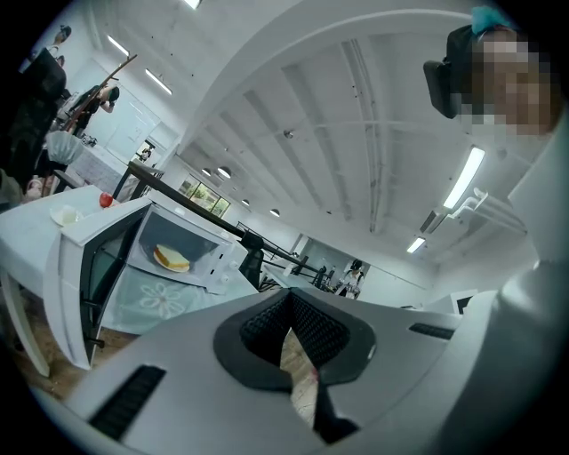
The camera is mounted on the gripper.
How far is the food at (172, 259) from where the picture was taken?

0.4 m

Which lies at a shorter distance from the camera: the microwave at (183, 235) or the surface at (194, 115)?

The microwave at (183, 235)

please estimate depth for the surface at (268, 200)

6.1 m

camera distance: the surface at (320, 163) less than the surface at (166, 251)?

No

What's the camera depth reading for the surface at (173, 271)?

0.4 m

Looking from the camera, how much further away is the surface at (314, 125) than the surface at (357, 112)?

0.6 m

